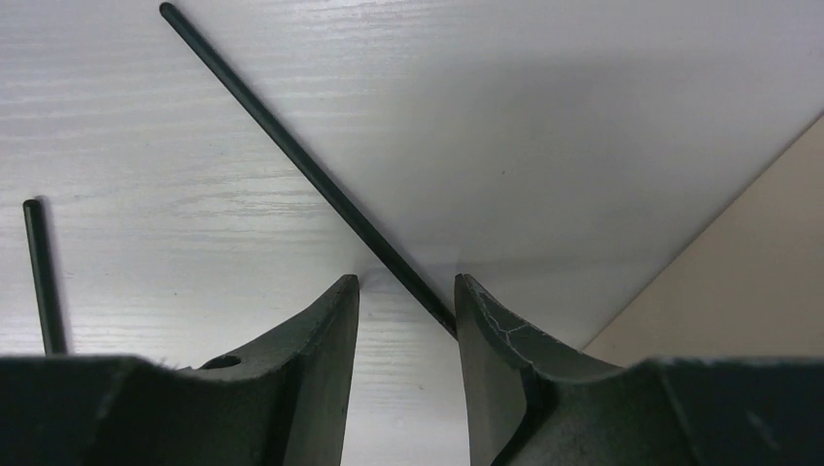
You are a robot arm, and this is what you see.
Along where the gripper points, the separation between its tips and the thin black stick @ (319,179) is 0.019 m.
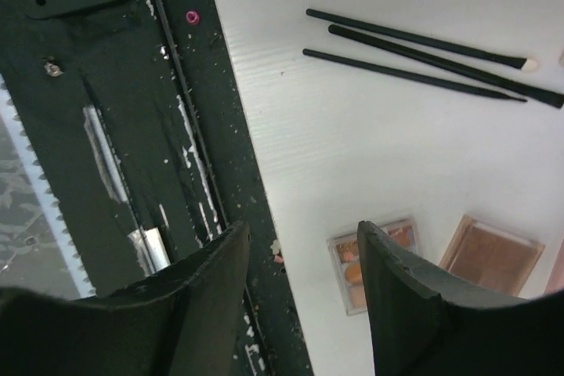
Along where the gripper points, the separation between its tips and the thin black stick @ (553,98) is 0.123 m.
